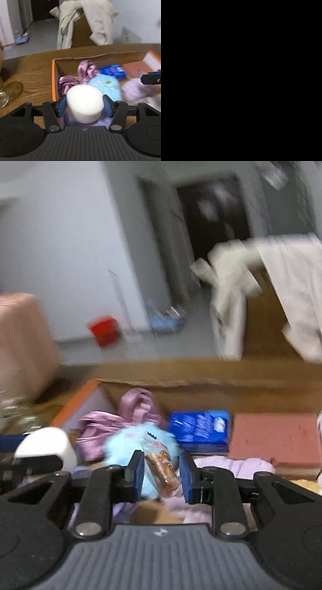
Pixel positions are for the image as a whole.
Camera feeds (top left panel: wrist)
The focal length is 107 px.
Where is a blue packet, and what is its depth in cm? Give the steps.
Position in the image: (113, 71)
Edge pixels: (104, 66), (126, 76)
Size in the image = √((126 - 104)² + (76 - 66)²) = 24 px
Physical size ≈ 7.3 cm
Depth = focal length · physical size / size in the image = 107 · 7.3 / 24 = 32.5 cm
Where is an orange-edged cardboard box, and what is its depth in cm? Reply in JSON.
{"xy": [53, 84], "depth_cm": 20.4}
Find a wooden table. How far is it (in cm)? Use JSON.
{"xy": [32, 72], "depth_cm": 33.5}
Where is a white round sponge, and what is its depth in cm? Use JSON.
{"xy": [84, 102], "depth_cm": 14.0}
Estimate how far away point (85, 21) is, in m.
0.876
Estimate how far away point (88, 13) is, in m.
0.832
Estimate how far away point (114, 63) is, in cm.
32.9
